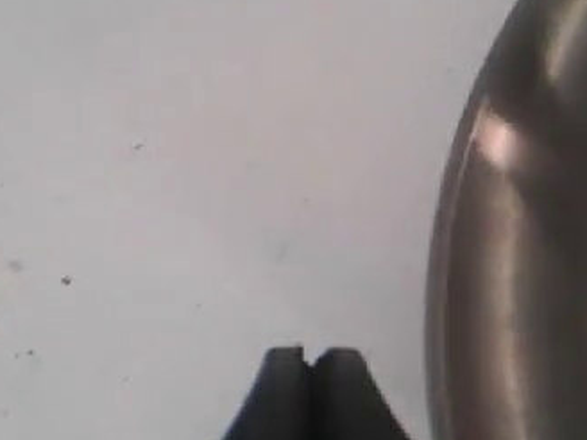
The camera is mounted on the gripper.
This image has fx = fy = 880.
what depth is the surface at (357, 52) at
Measure in inches. Format: JSON
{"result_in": 8.7}
Depth check: which is nearer the camera, the surface at (199, 106) or the surface at (439, 272)? Format: JSON
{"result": "surface at (439, 272)"}
How far is the surface at (115, 365) from me, looking through this camera, in inches? Format: JSON
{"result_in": 8.8}
Would the surface at (578, 190) be farther from the viewpoint than the surface at (188, 25)? Format: JSON
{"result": false}
At what distance from the camera does the surface at (358, 276) appear, in inches? Format: JSON
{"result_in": 8.0}
How far do you reckon the surface at (199, 106) is from the surface at (358, 276), in inches? Format: JSON
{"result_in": 2.7}
